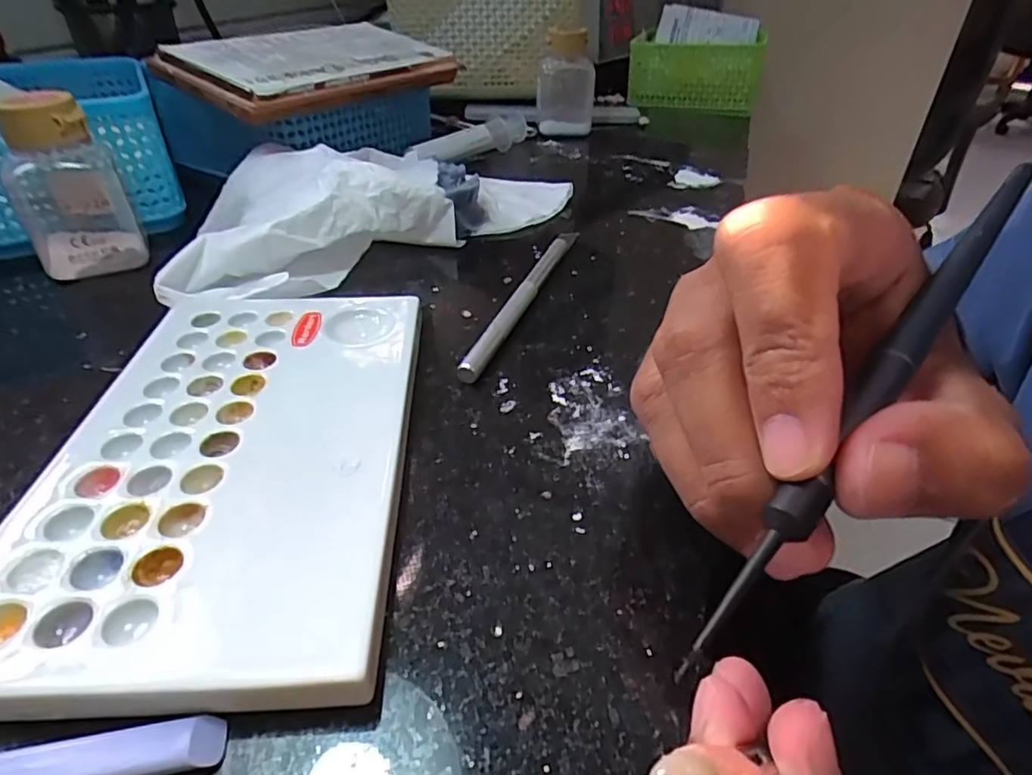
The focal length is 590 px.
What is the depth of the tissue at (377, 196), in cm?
30.6
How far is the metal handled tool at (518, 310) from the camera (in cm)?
25.5
